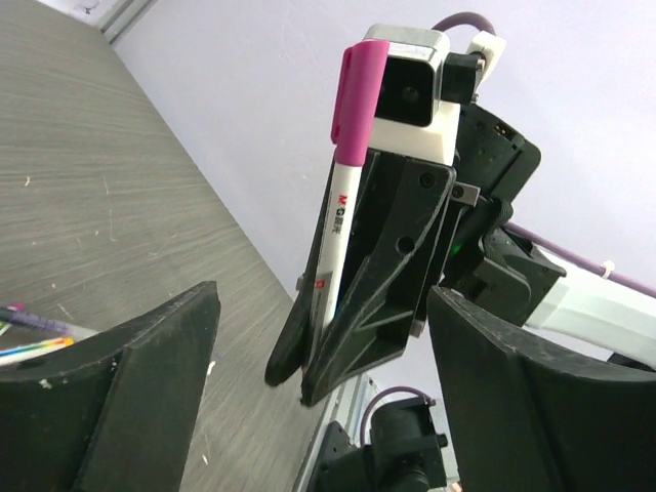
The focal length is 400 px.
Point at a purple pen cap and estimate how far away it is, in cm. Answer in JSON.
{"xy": [365, 58], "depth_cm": 13.0}
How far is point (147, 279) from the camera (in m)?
0.420
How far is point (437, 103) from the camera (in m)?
0.196
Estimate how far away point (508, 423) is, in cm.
8.4
